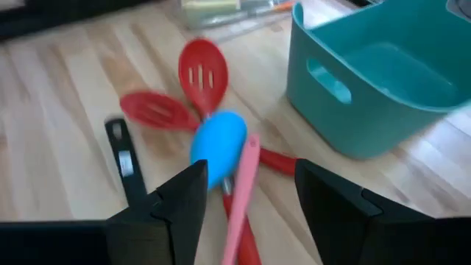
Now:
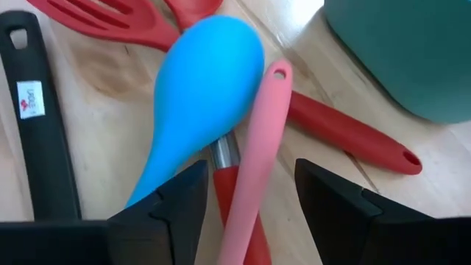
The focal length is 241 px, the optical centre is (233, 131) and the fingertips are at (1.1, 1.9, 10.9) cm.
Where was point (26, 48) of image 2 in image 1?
[121, 138]
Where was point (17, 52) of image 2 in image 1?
[117, 140]
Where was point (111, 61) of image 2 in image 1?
[164, 139]
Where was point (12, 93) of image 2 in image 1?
[116, 161]
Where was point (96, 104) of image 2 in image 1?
[157, 164]
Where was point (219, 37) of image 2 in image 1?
[221, 126]
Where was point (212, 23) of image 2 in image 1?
[217, 118]
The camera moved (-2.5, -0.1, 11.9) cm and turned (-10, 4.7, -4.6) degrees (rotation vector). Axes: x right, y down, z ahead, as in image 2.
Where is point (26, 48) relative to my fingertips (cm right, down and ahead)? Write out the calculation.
In image 1: (121, 138)
Lens distortion: small
Without the rotation = (121, 138) rotated by (10, -4.7, 4.6) degrees = (96, 85)
Parallax in x = 96 - 26 = 70 px
Pixels from centre = 96 - 233 = -137 px
Depth = (focal length · move right - pixels from centre · move ahead) / parallax = (241 · (-2.5) - (-137) · 11.9) / 70 = (-602.5 - (-1630.3)) / 70 = 1027.8 / 70 = 14.7 cm
Right of the camera ≈ -12.9 cm
Down from the camera ≈ -5.2 cm
From the fingertips = (right, down, depth) - fingertips = (-12.9, -5.2, 14.7) - (1.1, 1.9, 10.9) = (-14.0, -7.1, 3.8) cm
Is that point where the fingertips would close? no
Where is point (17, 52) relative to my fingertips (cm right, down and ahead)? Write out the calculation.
In image 1: (117, 140)
Lens distortion: small
Without the rotation = (117, 140) rotated by (10, -4.7, 4.6) degrees = (91, 86)
Parallax in x = 91 - 17 = 74 px
Pixels from centre = 91 - 233 = -142 px
Depth = (focal length · move right - pixels from centre · move ahead) / parallax = (241 · (-2.5) - (-142) · 11.9) / 74 = (-602.5 - (-1689.8)) / 74 = 1087.3 / 74 = 14.7 cm
Right of the camera ≈ -13.4 cm
Down from the camera ≈ -4.9 cm
From the fingertips = (right, down, depth) - fingertips = (-13.4, -4.9, 14.7) - (1.1, 1.9, 10.9) = (-14.5, -6.8, 3.8) cm
Is that point where the fingertips would close? no
